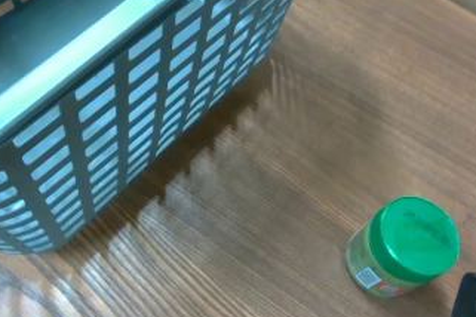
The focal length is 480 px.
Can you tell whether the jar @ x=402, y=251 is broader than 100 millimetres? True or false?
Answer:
false
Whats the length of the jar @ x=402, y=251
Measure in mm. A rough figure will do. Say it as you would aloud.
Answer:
ninety-eight millimetres
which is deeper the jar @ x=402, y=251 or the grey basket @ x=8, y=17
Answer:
the grey basket
